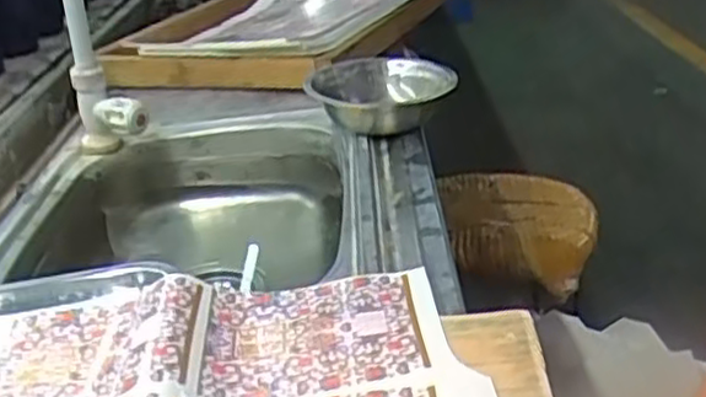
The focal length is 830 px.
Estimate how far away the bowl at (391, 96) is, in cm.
92.9
